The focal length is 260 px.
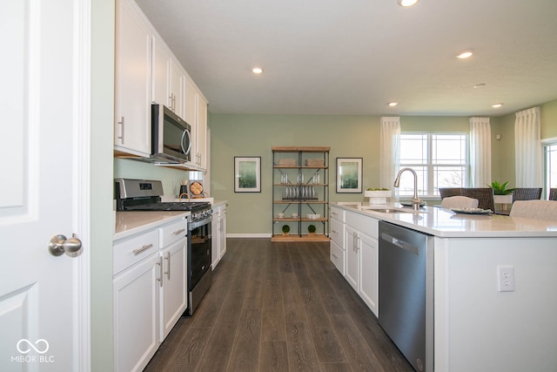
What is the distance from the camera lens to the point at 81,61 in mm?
861

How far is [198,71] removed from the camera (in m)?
3.40

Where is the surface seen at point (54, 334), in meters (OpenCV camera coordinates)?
(-0.66, 0.44, 0.77)

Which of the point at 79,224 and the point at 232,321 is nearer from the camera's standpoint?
the point at 79,224

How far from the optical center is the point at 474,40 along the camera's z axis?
269 cm

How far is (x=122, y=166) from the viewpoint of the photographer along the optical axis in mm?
2322

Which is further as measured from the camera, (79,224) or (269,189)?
(269,189)

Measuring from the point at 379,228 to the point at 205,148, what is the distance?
106 inches

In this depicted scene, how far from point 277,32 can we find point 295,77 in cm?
111

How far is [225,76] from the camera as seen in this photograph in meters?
3.57

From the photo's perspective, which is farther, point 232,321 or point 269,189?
point 269,189

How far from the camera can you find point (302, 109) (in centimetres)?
513

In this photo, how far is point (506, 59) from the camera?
3.11m

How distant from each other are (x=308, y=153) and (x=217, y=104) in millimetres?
2058

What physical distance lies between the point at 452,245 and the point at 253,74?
313cm

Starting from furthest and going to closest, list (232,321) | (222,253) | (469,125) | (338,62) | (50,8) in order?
(469,125) → (222,253) → (338,62) → (232,321) → (50,8)

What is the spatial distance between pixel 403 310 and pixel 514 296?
54 cm

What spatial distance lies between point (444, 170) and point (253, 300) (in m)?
5.24

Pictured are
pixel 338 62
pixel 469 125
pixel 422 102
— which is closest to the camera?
pixel 338 62

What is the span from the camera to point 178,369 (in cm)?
154

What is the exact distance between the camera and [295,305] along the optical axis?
237 centimetres

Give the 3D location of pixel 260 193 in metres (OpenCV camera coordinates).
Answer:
(-0.38, 0.16, 5.49)

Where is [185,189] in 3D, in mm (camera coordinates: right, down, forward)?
(-1296, 49, 3650)
